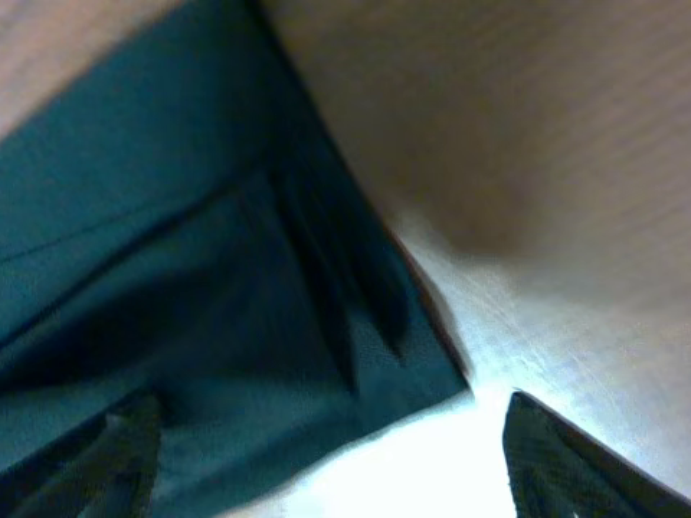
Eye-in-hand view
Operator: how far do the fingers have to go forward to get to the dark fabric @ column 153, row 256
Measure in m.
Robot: The dark fabric @ column 153, row 256: 0.058 metres.
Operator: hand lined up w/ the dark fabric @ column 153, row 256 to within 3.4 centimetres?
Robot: no
